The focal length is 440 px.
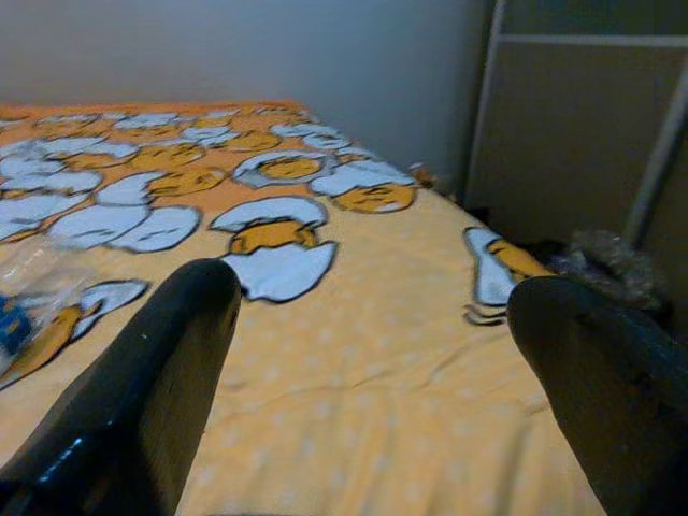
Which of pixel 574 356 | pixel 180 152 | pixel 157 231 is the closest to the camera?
pixel 574 356

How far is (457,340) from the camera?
35.7cm

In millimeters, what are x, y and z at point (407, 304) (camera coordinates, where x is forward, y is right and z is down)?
(394, 56, 43)

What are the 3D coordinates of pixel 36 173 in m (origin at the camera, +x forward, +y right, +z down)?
(0.719, -0.510, -0.137)

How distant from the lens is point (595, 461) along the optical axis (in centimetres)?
7.7

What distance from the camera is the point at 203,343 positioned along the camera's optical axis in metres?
0.080

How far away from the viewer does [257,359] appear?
33.0cm

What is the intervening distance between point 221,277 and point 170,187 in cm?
62.1

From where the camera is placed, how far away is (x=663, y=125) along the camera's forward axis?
3.170ft

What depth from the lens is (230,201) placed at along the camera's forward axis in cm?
60.5

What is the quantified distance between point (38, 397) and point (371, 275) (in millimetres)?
281

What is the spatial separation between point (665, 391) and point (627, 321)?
15 mm

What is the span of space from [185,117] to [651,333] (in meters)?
1.199

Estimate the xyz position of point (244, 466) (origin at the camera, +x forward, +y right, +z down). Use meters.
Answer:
(0.260, -0.060, 0.125)

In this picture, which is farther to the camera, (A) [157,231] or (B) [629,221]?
(B) [629,221]

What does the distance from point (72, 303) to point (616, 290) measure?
1.059 metres

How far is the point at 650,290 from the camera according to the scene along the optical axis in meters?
0.988

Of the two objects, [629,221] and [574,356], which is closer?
[574,356]

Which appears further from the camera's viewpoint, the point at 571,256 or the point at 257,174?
the point at 571,256

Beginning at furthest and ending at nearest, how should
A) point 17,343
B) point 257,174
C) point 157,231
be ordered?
point 257,174, point 157,231, point 17,343

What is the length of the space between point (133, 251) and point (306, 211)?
0.691 feet

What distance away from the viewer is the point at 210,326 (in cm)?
8.5

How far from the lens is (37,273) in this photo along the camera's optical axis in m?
0.435
